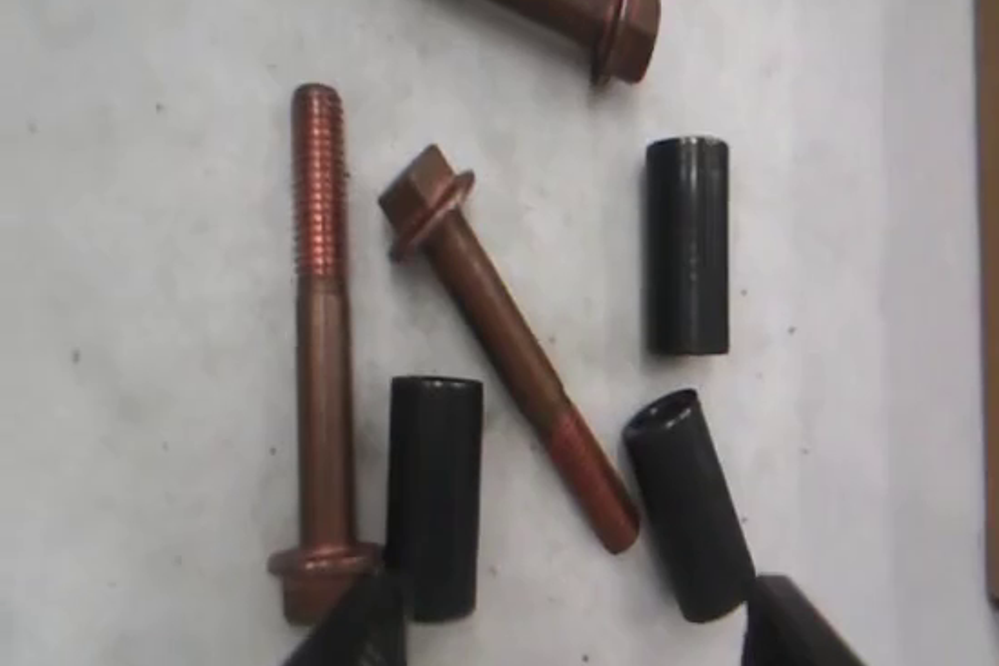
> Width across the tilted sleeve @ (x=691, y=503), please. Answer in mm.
Roughly 16 mm.
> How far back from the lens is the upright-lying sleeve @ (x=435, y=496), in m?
Roughly 0.15 m.
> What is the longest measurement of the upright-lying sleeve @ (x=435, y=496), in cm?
Roughly 4 cm.
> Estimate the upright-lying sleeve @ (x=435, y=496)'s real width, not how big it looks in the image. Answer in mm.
Roughly 15 mm.
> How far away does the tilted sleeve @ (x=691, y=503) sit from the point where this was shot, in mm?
Roughly 167 mm.
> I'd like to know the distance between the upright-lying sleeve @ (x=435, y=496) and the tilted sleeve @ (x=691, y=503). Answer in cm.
Roughly 5 cm.
